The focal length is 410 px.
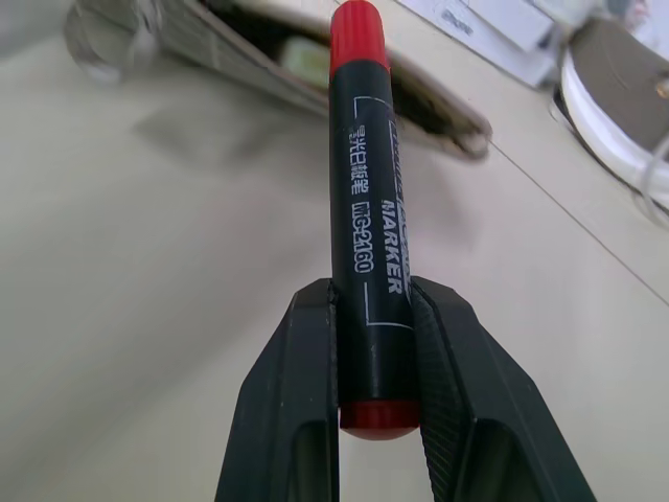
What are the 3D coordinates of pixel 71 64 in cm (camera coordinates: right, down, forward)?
(-12.6, -9.2, 20.0)

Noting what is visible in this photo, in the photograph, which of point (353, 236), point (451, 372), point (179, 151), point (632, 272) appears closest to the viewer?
point (451, 372)

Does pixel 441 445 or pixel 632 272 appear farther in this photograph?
pixel 632 272

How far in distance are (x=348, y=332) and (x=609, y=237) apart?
0.299 m

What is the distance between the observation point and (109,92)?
20.0 cm

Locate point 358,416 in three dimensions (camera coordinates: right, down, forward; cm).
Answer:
(0.5, 3.1, 7.7)

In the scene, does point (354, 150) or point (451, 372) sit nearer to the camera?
point (451, 372)

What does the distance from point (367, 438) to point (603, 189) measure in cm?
34.1

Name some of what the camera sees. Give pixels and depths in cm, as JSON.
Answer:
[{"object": "red marker", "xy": [366, 199], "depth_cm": 9.3}]

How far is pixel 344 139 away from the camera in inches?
4.00

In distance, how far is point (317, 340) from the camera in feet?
0.227

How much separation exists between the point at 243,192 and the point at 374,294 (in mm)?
129

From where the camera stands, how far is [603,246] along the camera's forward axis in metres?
0.294

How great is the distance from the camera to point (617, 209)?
0.324 metres

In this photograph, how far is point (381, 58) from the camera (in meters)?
0.114

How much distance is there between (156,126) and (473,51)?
11.67 inches

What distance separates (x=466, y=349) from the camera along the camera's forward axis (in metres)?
0.066

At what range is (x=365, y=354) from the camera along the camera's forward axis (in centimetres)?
8.0
